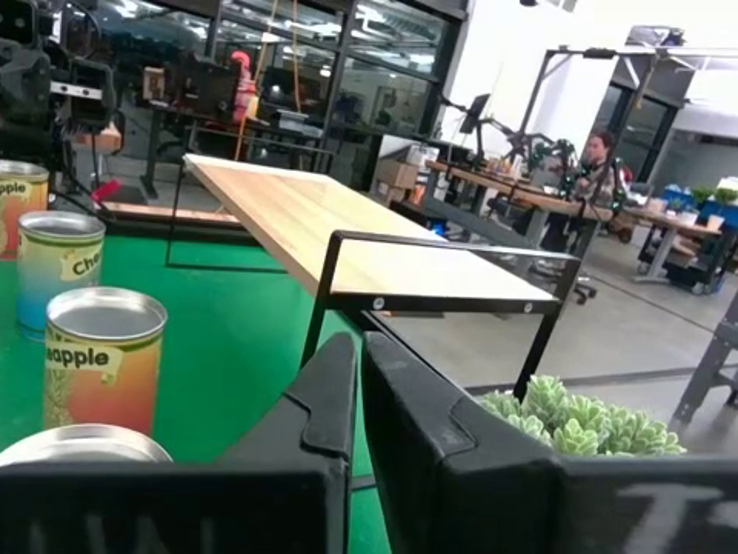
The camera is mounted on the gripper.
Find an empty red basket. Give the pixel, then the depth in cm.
Not in this picture
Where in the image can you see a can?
(103, 357)
